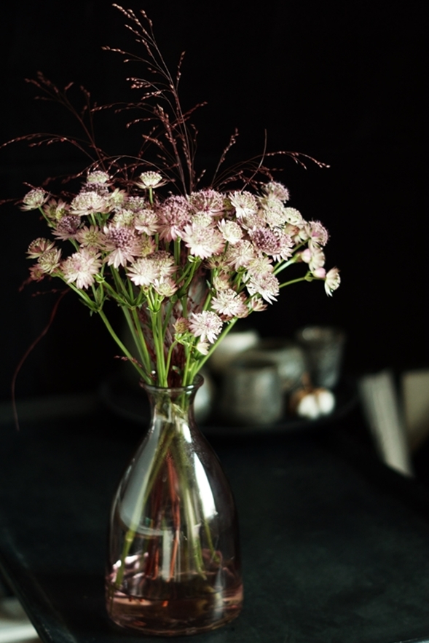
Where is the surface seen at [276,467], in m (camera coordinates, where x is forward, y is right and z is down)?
(1.23, 0.09, 0.21)

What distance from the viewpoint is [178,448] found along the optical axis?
0.79 metres

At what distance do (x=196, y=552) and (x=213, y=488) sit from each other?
60 mm

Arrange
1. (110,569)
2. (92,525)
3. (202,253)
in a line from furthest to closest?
(92,525) > (110,569) > (202,253)

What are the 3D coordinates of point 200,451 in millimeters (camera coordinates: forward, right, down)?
(800, -13, 121)

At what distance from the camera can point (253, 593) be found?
90 centimetres

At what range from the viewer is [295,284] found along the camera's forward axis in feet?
5.20

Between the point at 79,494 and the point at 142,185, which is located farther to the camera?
the point at 79,494

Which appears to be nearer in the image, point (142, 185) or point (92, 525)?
point (142, 185)

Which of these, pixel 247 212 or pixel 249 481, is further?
pixel 249 481

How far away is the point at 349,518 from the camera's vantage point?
108 centimetres

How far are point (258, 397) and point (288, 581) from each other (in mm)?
401

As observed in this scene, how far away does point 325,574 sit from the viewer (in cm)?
94

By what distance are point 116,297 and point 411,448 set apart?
115 centimetres

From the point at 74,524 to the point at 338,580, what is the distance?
0.34m

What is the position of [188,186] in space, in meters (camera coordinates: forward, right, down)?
(1.37, -0.04, -0.22)

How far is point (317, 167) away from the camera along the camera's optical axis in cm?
154

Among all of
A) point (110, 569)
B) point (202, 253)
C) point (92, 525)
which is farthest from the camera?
point (92, 525)

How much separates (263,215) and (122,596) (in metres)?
0.38

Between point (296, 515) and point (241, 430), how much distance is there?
21 cm

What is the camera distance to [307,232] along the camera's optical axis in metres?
0.78

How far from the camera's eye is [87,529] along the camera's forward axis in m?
1.06

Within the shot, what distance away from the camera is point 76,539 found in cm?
103
